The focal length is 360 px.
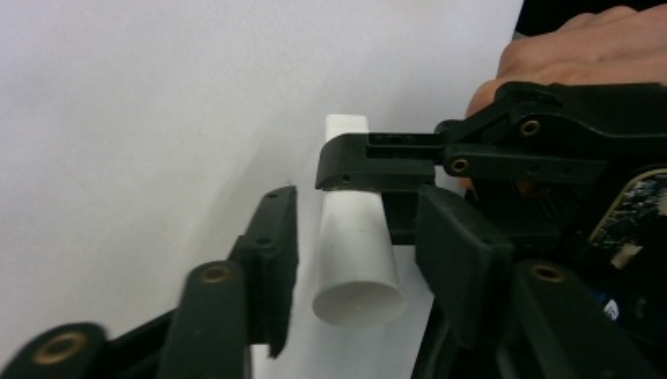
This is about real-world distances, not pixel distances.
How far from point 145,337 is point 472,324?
6.5cm

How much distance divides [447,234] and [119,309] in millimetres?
148

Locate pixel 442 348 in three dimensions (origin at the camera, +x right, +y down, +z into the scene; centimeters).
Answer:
(5.8, 8.5, 18.9)

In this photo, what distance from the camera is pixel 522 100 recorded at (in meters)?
0.095

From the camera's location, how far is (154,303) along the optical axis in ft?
0.525

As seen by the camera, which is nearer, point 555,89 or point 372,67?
point 555,89

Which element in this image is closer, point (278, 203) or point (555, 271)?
point (555, 271)

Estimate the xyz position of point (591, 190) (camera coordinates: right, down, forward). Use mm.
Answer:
(74, 0, 102)

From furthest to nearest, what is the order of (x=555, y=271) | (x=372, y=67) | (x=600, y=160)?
(x=372, y=67)
(x=600, y=160)
(x=555, y=271)

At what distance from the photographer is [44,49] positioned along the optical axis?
0.180 metres

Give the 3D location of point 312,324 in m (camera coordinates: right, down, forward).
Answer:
(-0.011, 0.067, 0.176)

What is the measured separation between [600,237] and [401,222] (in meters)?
0.059

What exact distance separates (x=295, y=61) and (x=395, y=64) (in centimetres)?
6.9

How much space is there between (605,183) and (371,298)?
72 millimetres

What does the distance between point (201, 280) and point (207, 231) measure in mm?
114

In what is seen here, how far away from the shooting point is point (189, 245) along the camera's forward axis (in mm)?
171

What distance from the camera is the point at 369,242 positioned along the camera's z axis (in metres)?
0.099

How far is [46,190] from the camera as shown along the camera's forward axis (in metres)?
0.161

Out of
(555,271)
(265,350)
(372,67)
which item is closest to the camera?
(555,271)

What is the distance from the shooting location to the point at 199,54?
0.666 feet

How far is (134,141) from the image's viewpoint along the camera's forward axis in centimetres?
17.9

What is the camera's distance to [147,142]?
0.180 m

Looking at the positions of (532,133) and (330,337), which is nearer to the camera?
(532,133)
